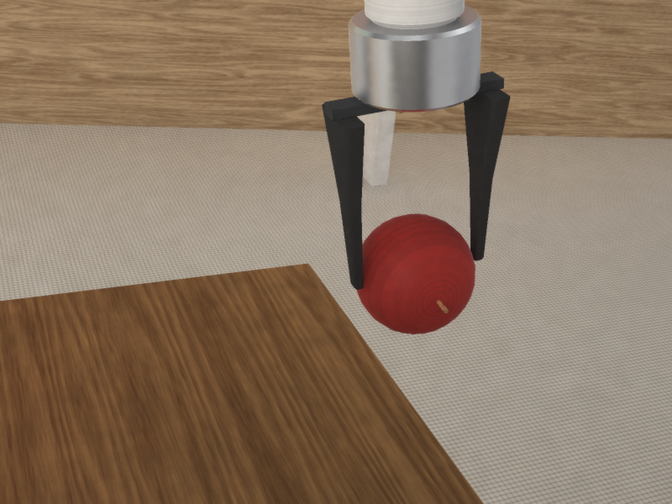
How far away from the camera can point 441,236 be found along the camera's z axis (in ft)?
1.648

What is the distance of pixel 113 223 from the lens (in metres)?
2.779

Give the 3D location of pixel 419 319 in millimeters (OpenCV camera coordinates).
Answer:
(46, 37, 504)

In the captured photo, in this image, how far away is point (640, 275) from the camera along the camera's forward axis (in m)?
2.772

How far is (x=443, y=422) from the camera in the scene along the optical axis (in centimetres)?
207.2

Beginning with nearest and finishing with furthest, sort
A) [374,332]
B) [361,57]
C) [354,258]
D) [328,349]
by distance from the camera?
1. [361,57]
2. [354,258]
3. [328,349]
4. [374,332]

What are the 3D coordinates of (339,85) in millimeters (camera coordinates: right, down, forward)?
(14, -639, 3524)

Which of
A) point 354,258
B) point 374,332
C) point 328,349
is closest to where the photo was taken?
point 354,258

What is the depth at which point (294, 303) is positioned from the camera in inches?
42.09

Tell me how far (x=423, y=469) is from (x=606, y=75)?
314.3 centimetres

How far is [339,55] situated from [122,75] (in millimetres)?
810

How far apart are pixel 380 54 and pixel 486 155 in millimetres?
92

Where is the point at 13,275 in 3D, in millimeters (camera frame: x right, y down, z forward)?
(-866, 64, 2465)

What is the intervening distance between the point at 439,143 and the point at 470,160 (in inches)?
123.28

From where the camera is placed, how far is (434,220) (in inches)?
20.20

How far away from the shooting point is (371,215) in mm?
2976

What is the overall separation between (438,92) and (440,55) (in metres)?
0.018

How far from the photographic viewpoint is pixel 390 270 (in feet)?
1.627

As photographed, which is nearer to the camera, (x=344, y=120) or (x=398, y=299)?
(x=344, y=120)

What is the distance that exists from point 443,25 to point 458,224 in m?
2.562

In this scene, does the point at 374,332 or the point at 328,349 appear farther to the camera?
the point at 374,332

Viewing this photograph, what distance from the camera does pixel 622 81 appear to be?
12.140 feet

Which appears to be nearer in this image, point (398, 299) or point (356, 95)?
point (356, 95)
